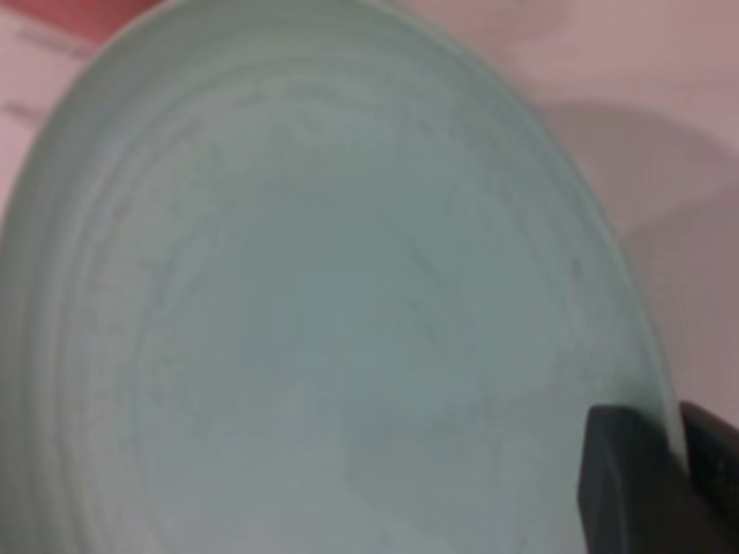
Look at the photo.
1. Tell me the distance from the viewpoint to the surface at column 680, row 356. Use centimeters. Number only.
21.7
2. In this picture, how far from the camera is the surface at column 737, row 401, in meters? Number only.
0.206
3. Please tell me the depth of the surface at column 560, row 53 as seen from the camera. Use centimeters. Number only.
24.9
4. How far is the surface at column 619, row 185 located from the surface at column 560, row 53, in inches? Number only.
2.1
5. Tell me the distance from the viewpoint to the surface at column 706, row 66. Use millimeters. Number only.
217
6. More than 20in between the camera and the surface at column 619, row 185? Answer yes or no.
No
